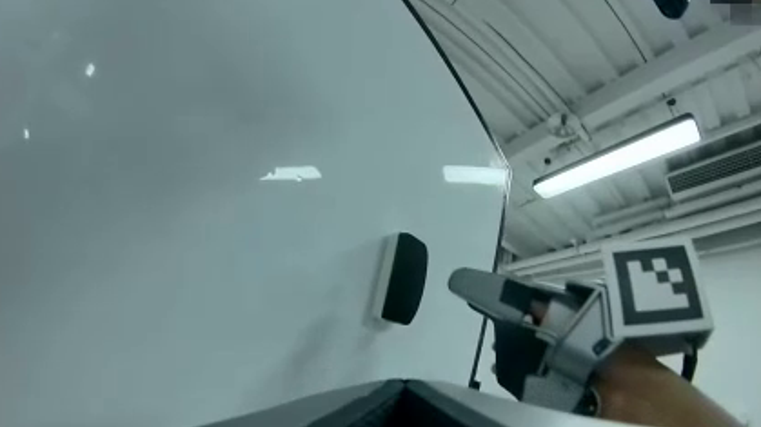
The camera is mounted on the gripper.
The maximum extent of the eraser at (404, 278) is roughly 11.0 cm.
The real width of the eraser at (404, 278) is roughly 6.0 cm.
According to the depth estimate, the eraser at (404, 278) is 33.5 cm from the camera.
